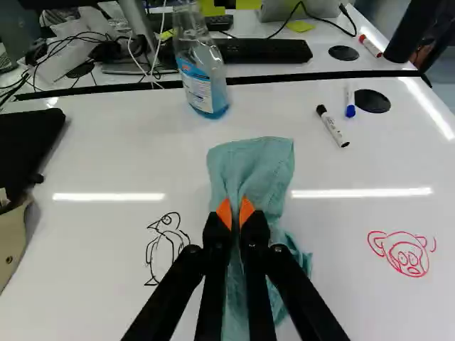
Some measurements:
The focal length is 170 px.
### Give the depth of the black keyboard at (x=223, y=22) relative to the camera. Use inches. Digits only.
24.2

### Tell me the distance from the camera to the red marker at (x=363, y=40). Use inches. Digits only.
20.7

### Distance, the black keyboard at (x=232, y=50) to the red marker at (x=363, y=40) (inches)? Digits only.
16.8

